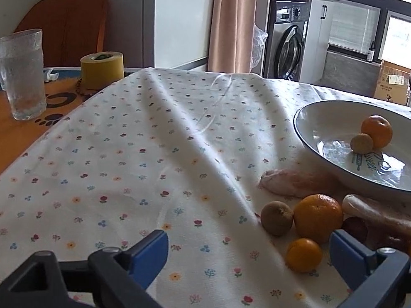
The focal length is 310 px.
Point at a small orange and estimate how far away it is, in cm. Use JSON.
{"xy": [304, 254], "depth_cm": 20.7}
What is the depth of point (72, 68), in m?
0.567
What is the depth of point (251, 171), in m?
0.315
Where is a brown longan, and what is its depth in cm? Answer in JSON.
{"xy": [277, 218], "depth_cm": 23.6}
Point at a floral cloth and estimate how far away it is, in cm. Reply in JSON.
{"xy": [128, 149], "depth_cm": 32.2}
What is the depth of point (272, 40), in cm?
168.3
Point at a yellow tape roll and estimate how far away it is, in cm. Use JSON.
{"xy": [101, 70], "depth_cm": 46.7}
